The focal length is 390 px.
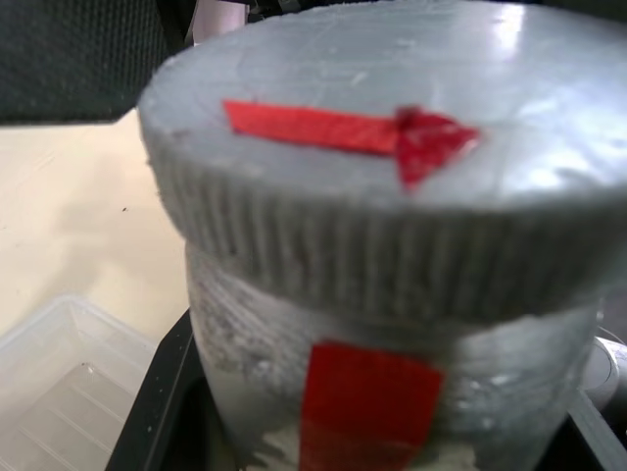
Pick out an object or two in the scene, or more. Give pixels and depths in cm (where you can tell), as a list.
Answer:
- clear box (59, 383)
- jar (392, 392): 5.5 cm

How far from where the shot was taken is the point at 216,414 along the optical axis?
6.6 centimetres

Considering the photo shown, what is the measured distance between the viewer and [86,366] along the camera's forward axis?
220 millimetres

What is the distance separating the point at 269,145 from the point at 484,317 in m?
0.037

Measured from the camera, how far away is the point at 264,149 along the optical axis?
0.052 metres

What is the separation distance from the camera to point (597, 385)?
10.27 inches

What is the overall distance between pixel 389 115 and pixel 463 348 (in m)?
0.035

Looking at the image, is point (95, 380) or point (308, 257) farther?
point (95, 380)

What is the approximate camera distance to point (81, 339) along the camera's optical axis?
0.232 m

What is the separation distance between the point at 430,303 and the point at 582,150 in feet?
0.097

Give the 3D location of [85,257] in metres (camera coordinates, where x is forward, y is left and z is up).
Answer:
(0.292, 0.174, -0.016)

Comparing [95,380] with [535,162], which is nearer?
[535,162]

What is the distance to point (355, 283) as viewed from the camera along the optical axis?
1.99 inches

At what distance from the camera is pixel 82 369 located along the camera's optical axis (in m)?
0.218

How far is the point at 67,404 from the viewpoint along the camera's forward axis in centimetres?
20.4

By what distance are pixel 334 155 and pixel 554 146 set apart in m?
0.030

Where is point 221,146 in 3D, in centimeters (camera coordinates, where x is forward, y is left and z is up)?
(5.4, 1.3, 1.3)
